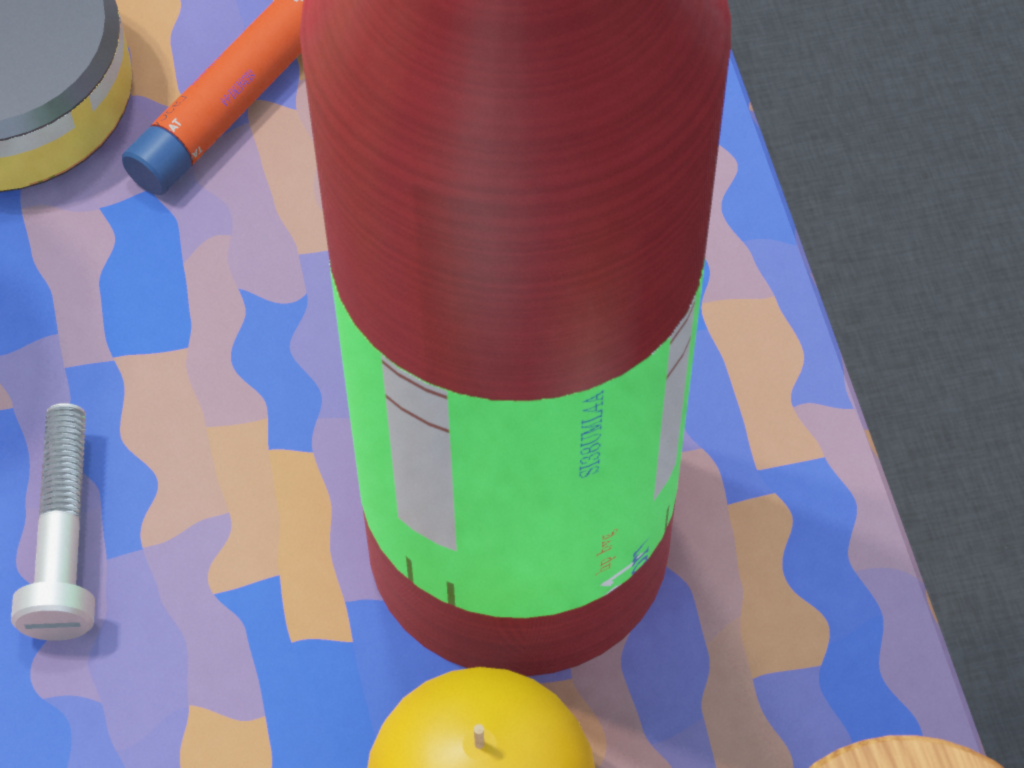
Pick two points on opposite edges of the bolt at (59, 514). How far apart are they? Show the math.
True size ≈ 7.1 cm
Edges: (51, 640), (67, 404)
Apparent size = √((67 − 51)² + (640 − 404)²) = 237 px
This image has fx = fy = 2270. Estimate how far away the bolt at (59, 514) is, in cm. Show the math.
Depth = focal length × true size / apparent size = 2270 × 7.1 / 237 = 68.0 cm
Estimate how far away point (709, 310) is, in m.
0.70
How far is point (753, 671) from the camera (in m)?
0.64
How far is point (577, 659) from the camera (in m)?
0.64
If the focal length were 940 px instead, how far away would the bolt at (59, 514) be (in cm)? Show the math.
Depth = focal length × true size / apparent size = 940 × 7.1 / 237 = 28.2 cm
